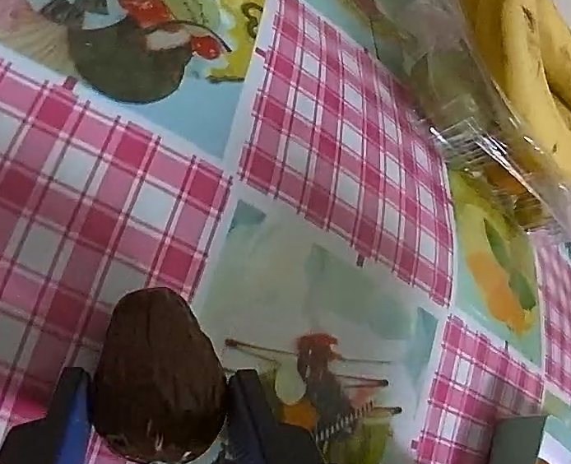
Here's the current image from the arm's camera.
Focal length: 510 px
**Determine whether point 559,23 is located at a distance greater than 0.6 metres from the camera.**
no

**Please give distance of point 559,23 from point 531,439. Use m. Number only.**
0.217

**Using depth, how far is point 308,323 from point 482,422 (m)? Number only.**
0.130

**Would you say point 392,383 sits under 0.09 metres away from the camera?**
no

